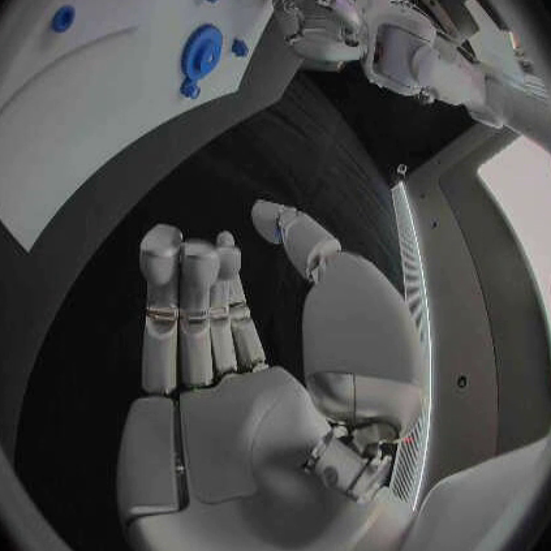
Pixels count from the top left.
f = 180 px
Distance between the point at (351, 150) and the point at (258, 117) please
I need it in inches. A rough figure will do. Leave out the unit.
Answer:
53
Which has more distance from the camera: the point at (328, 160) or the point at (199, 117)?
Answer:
point at (328, 160)
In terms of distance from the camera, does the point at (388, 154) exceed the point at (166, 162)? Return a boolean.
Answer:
true
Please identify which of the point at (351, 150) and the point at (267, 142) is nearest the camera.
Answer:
point at (267, 142)
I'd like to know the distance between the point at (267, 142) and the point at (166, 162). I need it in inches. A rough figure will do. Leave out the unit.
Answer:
38
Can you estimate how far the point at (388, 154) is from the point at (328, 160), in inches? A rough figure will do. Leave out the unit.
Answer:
67
